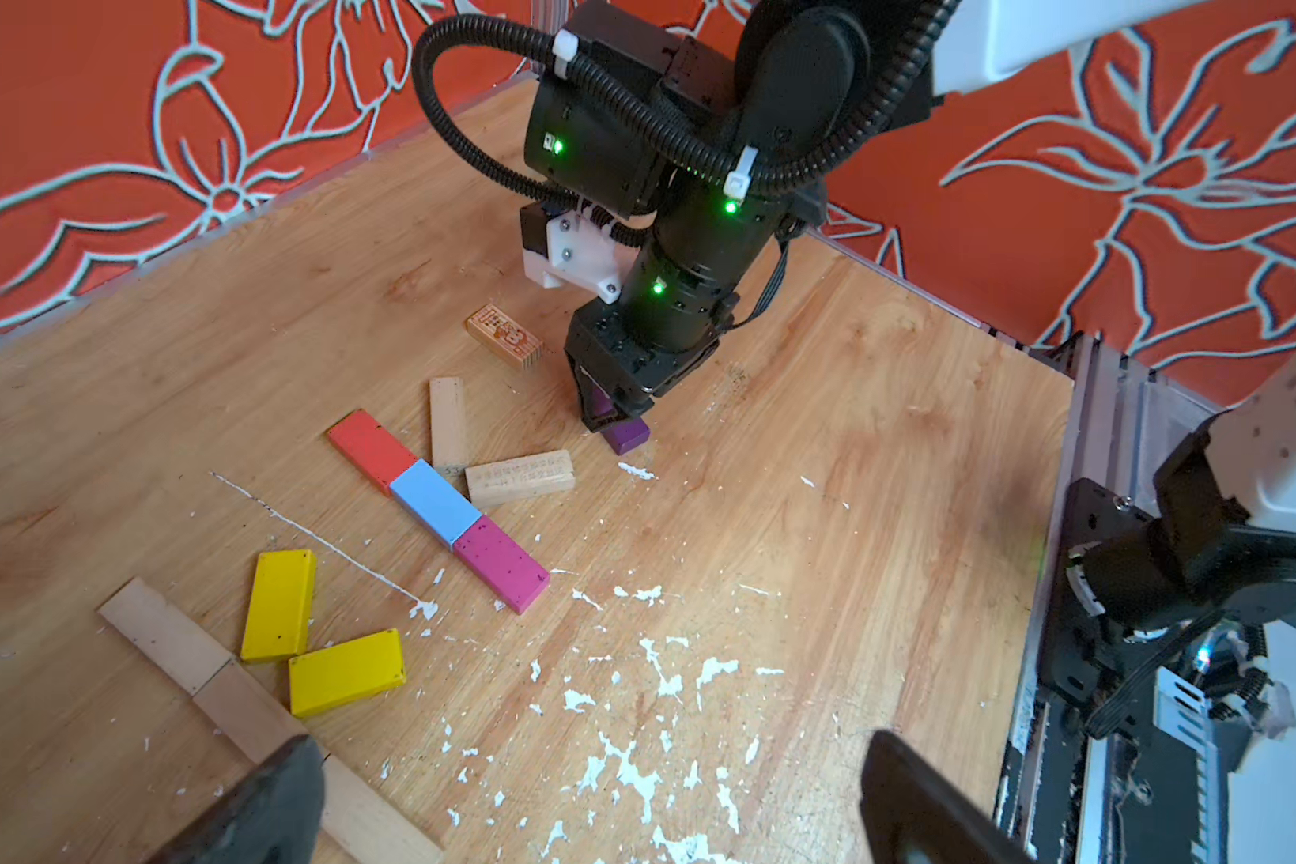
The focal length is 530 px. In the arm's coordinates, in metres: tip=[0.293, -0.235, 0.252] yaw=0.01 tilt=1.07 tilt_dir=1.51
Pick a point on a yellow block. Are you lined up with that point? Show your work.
Yellow block: pixel (354, 669)
Spot straight below the gripper: (538, 818)
Offset right in the picture: about -0.107 m
Offset up in the picture: about 0.065 m
Picture right, in the arm's axes = (cos(yaw), sin(yaw)) = (cos(0.01), sin(0.01)) = (1.000, 0.010)
Picture up, in the arm's axes = (-sin(yaw), cos(yaw)) = (-0.010, 1.000)
Move = offset right * picture right + offset up * picture up = -0.107 * (1.000, 0.010) + 0.065 * (-0.010, 1.000) = (-0.108, 0.064) m
Goal = tip + move = (0.293, -0.235) + (-0.108, 0.064) = (0.185, -0.171) m
Distance to move = sqrt((-0.108)^2 + 0.064^2) = 0.126 m
Lined up (within 0.02 m)? 0.126 >= 0.02, so no
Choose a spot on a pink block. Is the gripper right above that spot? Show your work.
Pink block: pixel (485, 548)
Spot straight below the gripper: (538, 818)
Offset right in the picture: about -0.042 m
Offset up in the picture: about 0.137 m
Picture right, in the arm's axes = (cos(yaw), sin(yaw)) = (cos(0.01), sin(0.01)) = (1.000, 0.010)
Picture up, in the arm's axes = (-sin(yaw), cos(yaw)) = (-0.010, 1.000)
Move = offset right * picture right + offset up * picture up = -0.042 * (1.000, 0.010) + 0.137 * (-0.010, 1.000) = (-0.043, 0.137) m
Goal = tip + move = (0.293, -0.235) + (-0.043, 0.137) = (0.250, -0.098) m
Distance to move = sqrt((-0.043)^2 + 0.137^2) = 0.144 m
Lined up (within 0.02 m)? 0.144 >= 0.02, so no
